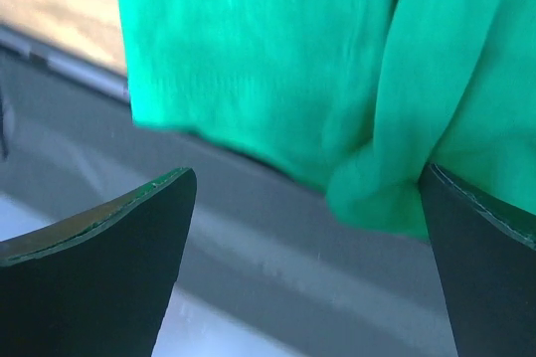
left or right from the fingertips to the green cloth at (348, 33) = right
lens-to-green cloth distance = 137 mm
